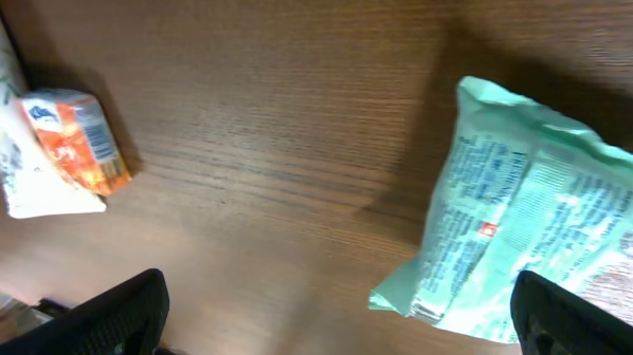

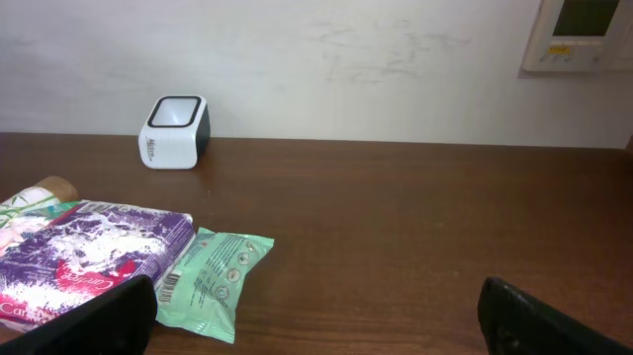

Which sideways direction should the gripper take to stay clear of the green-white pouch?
Right.

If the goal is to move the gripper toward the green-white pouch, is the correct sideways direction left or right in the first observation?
Right.

